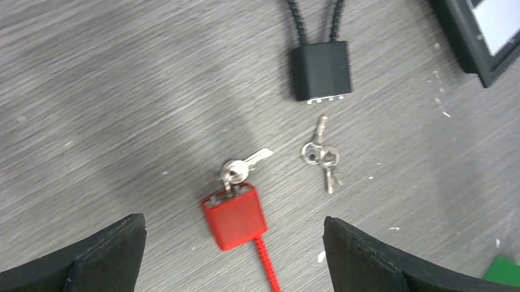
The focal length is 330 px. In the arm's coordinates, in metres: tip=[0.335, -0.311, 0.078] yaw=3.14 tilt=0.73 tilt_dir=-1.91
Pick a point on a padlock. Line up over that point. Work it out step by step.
Padlock: pixel (233, 214)
Spot straight below the gripper: (209, 197)
Offset right in the image ≈ 0.013 m
Offset up in the image ≈ -0.009 m
Image right, in the arm's axes = (cos(yaw), sin(yaw)) = (cos(3.14), sin(3.14)) = (-1.000, 0.002)
Image up, in the arm's axes = (-sin(yaw), cos(yaw)) = (-0.002, -1.000)
Move = offset right × image right + offset up × image up = 0.013 × (-1.000, 0.002) + (-0.009) × (-0.002, -1.000) = (-0.013, 0.009) m
Target = tip + move = (0.335, -0.311) + (-0.013, 0.009) = (0.322, -0.302) m
Distance to move = √((-0.013)² + 0.009²) = 0.016 m
Lined up to begin with (within 0.02 m)? 0.016 < 0.02, so yes
